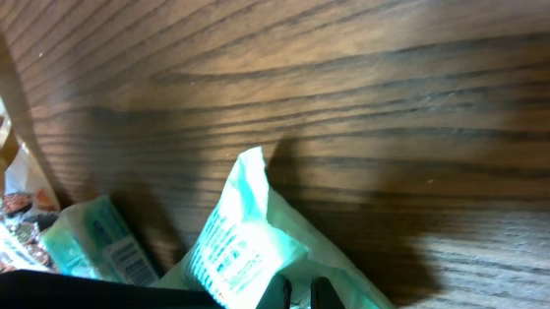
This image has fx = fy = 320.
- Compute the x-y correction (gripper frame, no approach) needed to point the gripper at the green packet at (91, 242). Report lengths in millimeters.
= 115 left, then 29 down
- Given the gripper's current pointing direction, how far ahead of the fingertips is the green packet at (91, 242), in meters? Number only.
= 0.062
